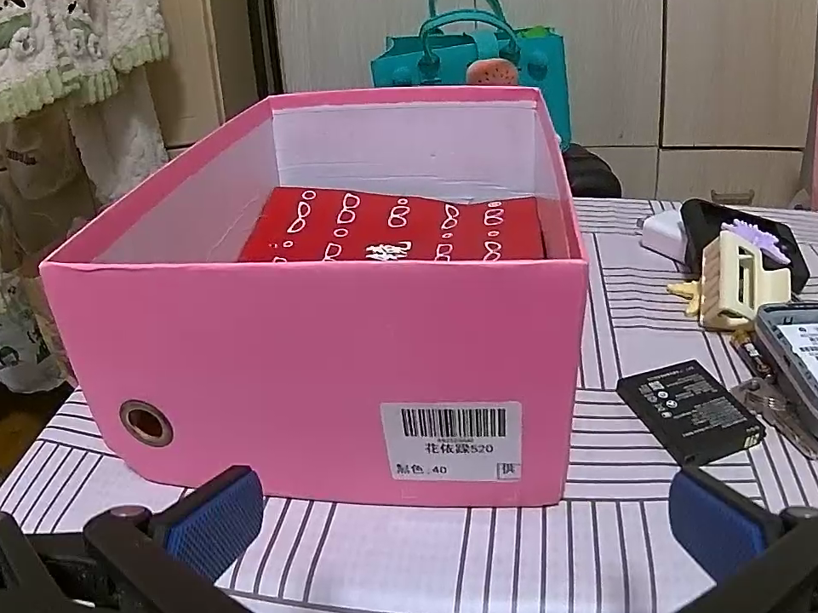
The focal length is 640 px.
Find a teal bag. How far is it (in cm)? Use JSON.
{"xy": [434, 57], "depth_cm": 88.8}
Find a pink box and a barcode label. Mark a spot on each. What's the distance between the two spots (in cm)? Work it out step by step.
Pink box: pixel (273, 369), depth ≈ 21.6 cm
Barcode label: pixel (443, 442), depth ≈ 23.0 cm
Offset across the image ≈ 6.6 cm
Depth offset = 23.0 - 21.6 = 1.4 cm
Straight-line distance = √(offset across the image² + depth offset²) = √(6.6² + 1.4²) = 6.7 cm
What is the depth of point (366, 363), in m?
0.212
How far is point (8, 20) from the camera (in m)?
0.700
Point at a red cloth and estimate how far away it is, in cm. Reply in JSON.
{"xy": [306, 222], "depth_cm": 44.1}
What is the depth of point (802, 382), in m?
0.278
